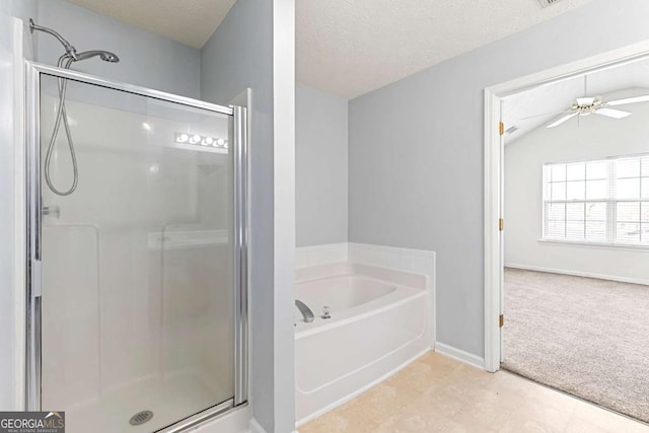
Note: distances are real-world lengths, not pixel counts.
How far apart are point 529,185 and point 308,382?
580 centimetres

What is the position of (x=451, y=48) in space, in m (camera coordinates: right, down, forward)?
(0.95, -1.25, 2.21)

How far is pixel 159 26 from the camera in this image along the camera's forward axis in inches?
81.2

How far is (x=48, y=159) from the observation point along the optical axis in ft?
3.75

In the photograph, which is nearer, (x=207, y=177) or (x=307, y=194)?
(x=207, y=177)

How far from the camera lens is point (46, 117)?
3.70 feet

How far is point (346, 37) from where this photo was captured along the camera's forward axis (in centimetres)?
208

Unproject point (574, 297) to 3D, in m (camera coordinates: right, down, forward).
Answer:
(3.28, 1.06, 3.89)

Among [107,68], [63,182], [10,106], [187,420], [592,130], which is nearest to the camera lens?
[10,106]

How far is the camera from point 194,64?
235 centimetres

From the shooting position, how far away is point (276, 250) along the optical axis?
1435 millimetres

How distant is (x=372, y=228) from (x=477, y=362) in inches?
55.7

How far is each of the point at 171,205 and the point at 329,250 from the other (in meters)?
1.85

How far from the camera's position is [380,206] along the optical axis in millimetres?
2922

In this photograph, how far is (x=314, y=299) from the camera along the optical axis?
2.75 meters

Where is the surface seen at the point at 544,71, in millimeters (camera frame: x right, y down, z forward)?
(1375, -908, 1856)

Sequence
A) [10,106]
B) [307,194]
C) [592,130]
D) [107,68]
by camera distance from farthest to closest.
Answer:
[592,130] > [307,194] > [107,68] > [10,106]

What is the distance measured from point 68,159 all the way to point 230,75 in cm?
101

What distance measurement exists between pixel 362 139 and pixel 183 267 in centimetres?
219

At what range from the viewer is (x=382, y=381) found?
204cm

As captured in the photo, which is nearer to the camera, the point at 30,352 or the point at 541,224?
the point at 30,352

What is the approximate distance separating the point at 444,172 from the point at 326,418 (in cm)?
192

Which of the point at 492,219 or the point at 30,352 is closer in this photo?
the point at 30,352
